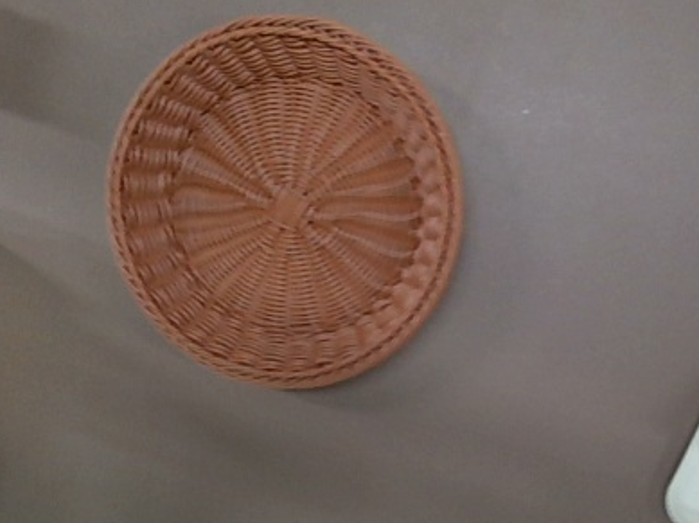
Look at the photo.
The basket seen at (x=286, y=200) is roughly 29 centimetres across.
